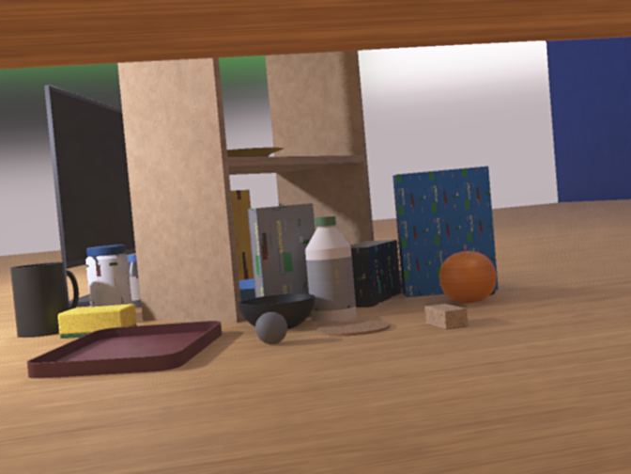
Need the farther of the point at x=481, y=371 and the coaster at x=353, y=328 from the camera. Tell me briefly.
The coaster at x=353, y=328, by depth.
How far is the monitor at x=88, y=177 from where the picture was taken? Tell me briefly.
About 164 cm from the camera.
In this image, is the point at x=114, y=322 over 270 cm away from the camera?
nope
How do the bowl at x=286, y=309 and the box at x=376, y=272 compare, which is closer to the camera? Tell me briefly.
The bowl, I think.
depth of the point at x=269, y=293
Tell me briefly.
Close to 120 cm.
